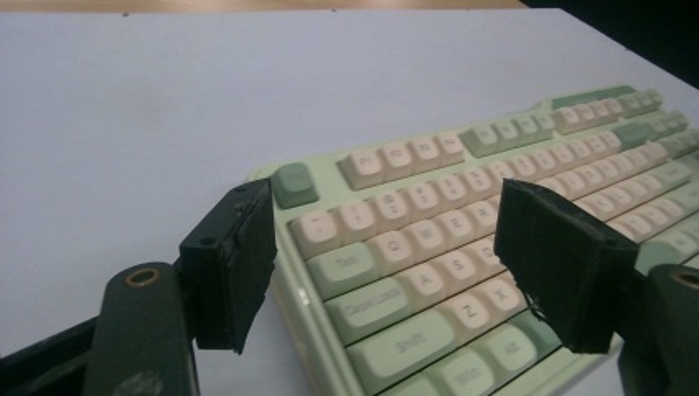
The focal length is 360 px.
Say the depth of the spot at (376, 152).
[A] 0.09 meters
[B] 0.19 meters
B
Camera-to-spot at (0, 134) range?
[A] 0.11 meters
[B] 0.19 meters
B
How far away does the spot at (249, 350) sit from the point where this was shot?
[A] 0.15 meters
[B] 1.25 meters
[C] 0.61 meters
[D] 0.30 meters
A
